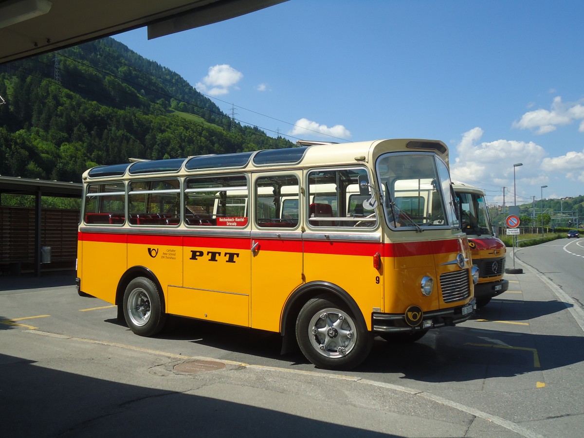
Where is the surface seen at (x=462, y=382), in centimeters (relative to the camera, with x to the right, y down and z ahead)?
(209, 201, 612)

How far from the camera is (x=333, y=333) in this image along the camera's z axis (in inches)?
258

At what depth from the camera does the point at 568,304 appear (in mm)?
12547

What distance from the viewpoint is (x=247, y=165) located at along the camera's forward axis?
25.0 ft

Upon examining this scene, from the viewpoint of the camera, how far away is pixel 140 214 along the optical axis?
921cm

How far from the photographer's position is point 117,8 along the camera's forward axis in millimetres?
5359

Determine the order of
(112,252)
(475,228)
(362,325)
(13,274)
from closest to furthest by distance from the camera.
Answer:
1. (362,325)
2. (112,252)
3. (475,228)
4. (13,274)

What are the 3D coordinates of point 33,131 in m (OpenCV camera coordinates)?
(-35.59, -12.02, 68.75)

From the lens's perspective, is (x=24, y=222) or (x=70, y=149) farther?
(x=70, y=149)

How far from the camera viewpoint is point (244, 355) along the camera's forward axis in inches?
300

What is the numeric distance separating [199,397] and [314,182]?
312 cm

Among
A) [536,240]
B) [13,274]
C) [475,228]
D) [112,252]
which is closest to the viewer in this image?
[112,252]

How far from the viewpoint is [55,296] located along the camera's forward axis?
1405 centimetres

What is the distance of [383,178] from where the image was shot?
641cm

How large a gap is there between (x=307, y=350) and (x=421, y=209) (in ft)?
7.98

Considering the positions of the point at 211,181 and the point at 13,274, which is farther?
the point at 13,274

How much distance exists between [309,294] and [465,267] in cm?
224

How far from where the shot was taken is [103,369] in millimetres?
6672

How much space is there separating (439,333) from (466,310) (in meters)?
2.56

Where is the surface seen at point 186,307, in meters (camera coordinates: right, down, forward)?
(-1.75, 1.46, 8.28)

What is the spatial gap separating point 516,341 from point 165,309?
6.00m

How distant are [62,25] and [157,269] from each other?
429 centimetres

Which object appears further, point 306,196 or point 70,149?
point 70,149
